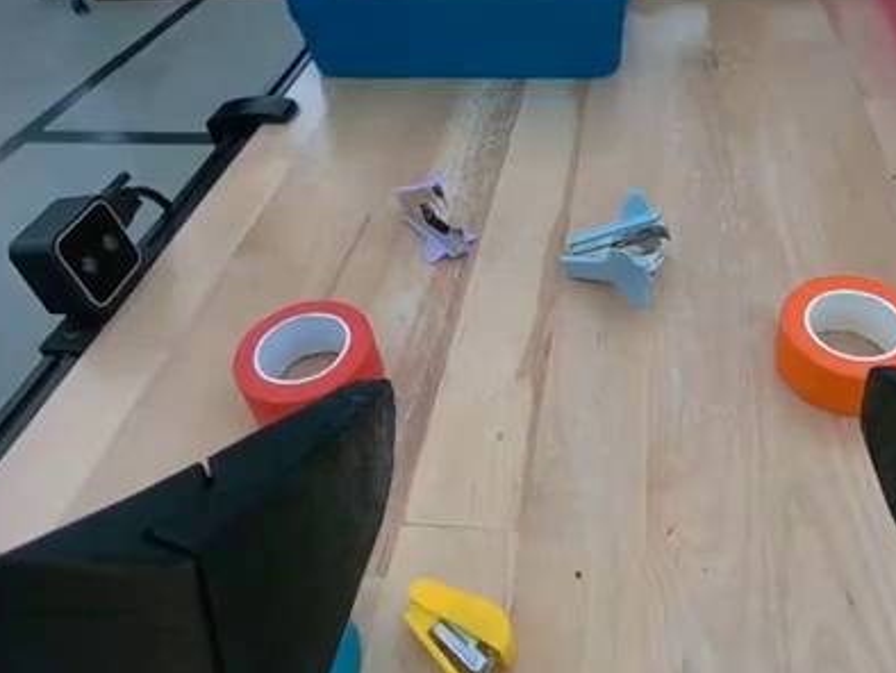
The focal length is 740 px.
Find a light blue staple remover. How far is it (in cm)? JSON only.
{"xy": [612, 255], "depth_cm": 35.6}
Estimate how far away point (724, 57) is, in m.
0.56
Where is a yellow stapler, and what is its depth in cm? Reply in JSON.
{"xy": [460, 628], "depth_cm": 23.7}
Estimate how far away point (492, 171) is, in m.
0.46
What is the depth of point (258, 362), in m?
0.32
